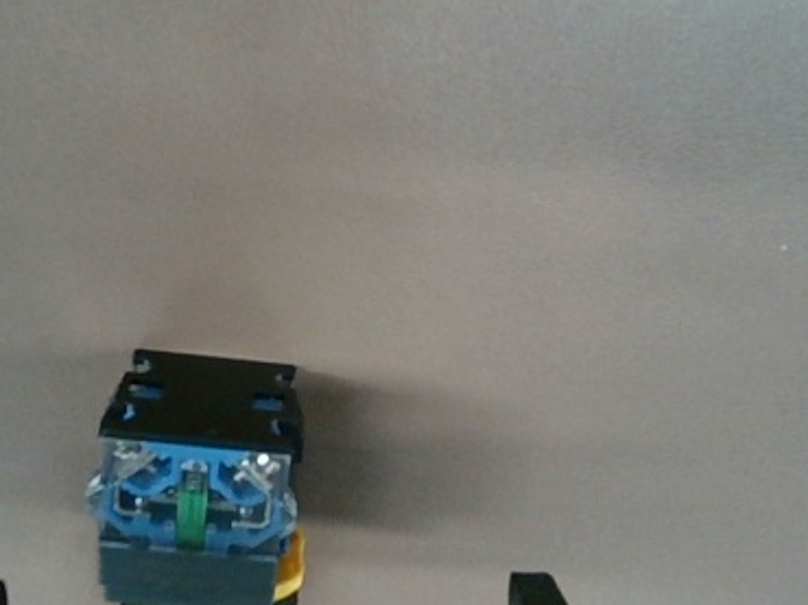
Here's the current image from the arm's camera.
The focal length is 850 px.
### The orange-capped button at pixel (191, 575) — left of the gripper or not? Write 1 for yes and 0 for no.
1

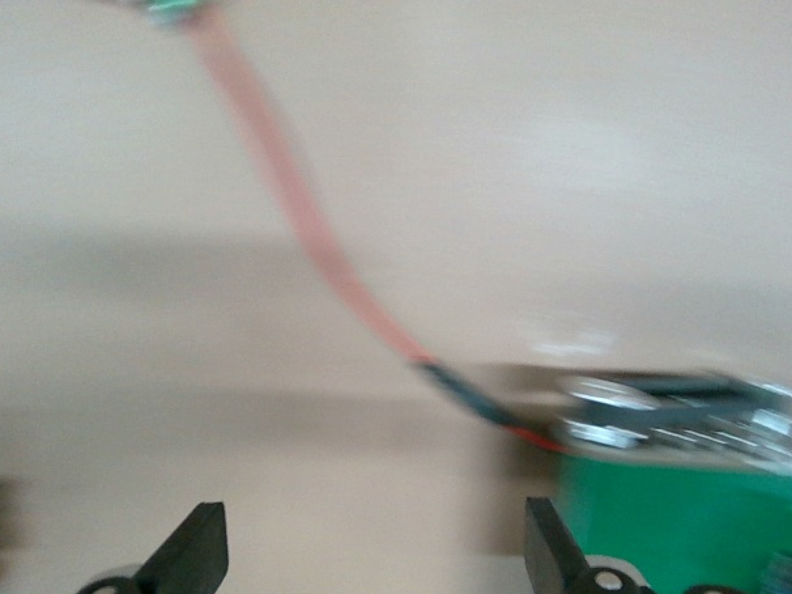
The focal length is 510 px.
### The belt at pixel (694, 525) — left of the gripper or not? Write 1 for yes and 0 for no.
0

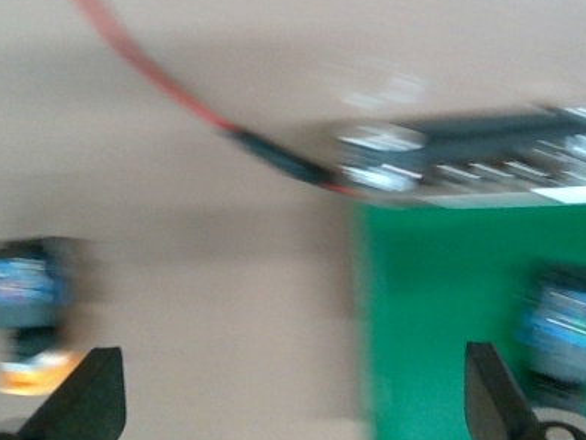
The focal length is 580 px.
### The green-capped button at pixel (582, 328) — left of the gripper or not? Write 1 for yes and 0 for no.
0

